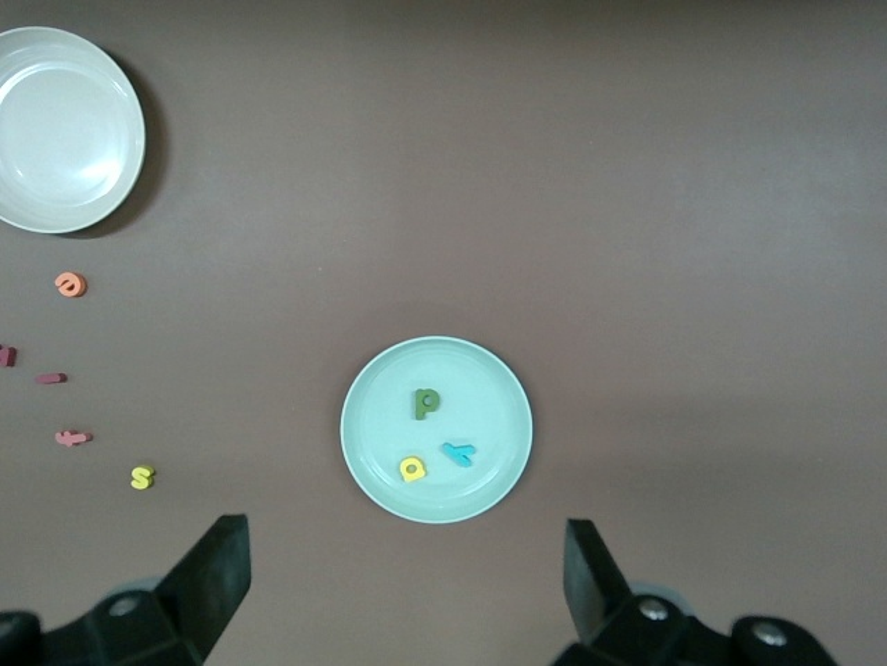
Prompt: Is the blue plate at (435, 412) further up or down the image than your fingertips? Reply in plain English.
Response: In the image, the blue plate at (435, 412) appears further up.

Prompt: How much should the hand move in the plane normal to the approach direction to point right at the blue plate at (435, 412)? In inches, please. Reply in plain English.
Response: To line the gripper up with the blue plate at (435, 412) in its own frame, it should move 0.1 inches to the right and 2.7 inches down.

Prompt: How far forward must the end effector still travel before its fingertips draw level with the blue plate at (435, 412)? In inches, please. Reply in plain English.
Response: Along where the gripper points, the separation between its tips and the blue plate at (435, 412) is 15.9 inches.

